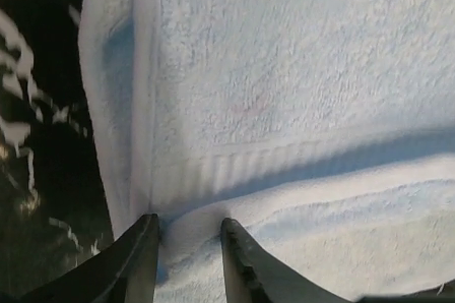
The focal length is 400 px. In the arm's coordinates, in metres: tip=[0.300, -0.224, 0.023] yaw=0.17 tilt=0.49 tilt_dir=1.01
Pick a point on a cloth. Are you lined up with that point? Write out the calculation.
Cloth: at (325, 80)
Going straight down, the gripper lands at: (185, 219)
Error right in the picture ≈ 0.054 m
Error up in the picture ≈ 0.050 m
Picture right, in the arm's axes = (cos(yaw), sin(yaw)) = (cos(0.17), sin(0.17)) = (0.986, 0.169)
Picture up, in the arm's axes = (-sin(yaw), cos(yaw)) = (-0.169, 0.986)
Move = error right × picture right + error up × picture up = 0.054 × (0.986, 0.169) + 0.050 × (-0.169, 0.986) = (0.045, 0.058) m
New position = tip + move = (0.300, -0.224) + (0.045, 0.058) = (0.345, -0.166) m
Length of the move = √(0.045² + 0.058²) = 0.073 m
Lined up (within 0.02 m)? 0.073 ≥ 0.02, so no
